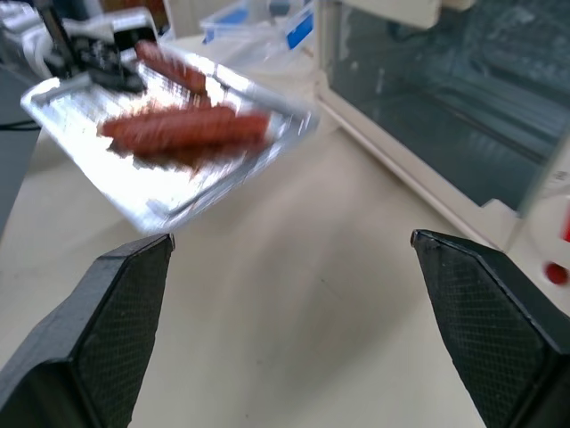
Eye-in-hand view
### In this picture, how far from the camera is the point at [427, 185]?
26.6 cm from the camera.

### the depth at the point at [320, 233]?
Around 28.0 cm.

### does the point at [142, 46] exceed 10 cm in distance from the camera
yep

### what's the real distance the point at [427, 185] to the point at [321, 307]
I'd say 12.3 cm.

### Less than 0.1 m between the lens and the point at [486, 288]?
yep

